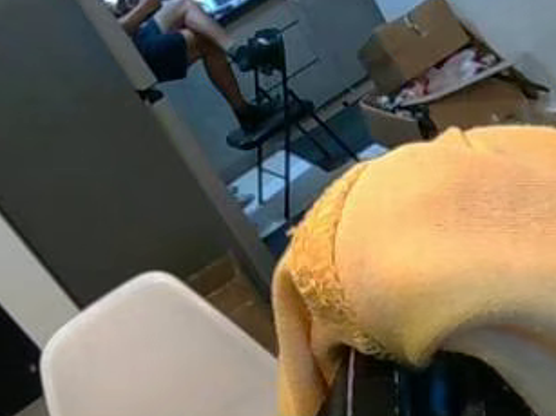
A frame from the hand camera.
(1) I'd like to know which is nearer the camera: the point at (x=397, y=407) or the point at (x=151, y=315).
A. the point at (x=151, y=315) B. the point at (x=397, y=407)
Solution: B. the point at (x=397, y=407)
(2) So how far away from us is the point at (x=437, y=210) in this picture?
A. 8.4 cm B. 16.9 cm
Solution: A. 8.4 cm
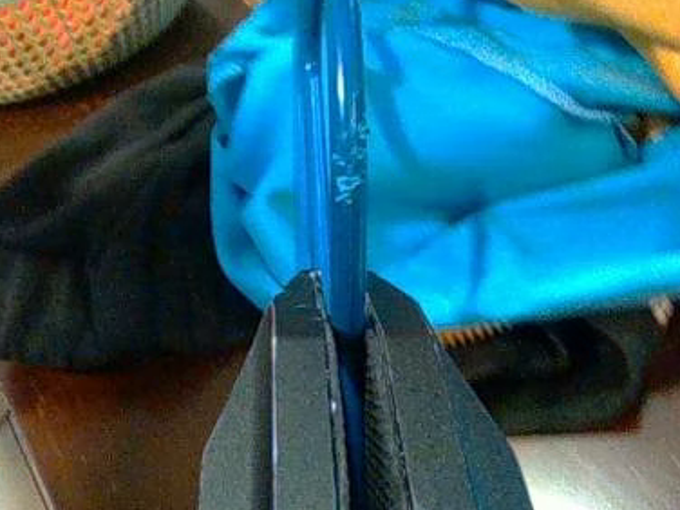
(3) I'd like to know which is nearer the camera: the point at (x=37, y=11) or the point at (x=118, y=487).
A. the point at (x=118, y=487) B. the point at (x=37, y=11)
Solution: A. the point at (x=118, y=487)
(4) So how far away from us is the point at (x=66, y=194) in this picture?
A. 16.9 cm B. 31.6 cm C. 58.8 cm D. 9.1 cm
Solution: B. 31.6 cm
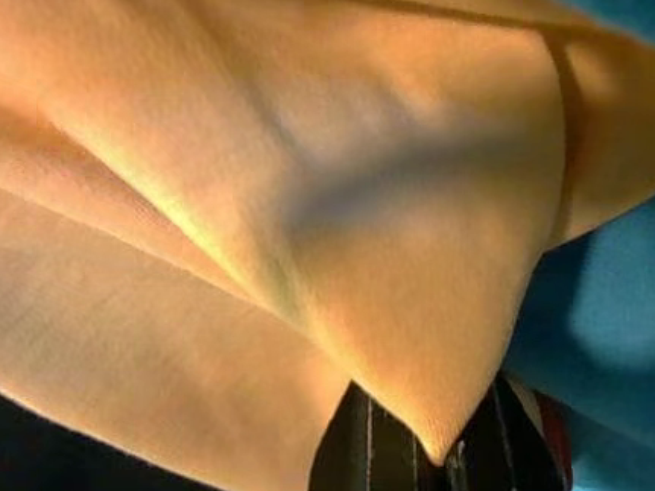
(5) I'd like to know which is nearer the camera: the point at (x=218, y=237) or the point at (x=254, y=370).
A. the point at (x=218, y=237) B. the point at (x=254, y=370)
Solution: A. the point at (x=218, y=237)
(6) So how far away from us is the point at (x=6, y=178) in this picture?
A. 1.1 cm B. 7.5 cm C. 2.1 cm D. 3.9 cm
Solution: B. 7.5 cm
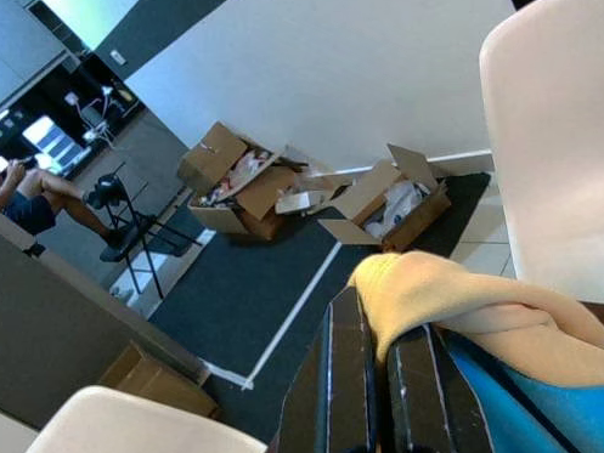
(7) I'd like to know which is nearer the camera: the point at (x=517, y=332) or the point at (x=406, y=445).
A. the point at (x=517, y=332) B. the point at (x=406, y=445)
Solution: B. the point at (x=406, y=445)
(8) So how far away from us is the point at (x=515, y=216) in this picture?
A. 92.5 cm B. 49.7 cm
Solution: A. 92.5 cm
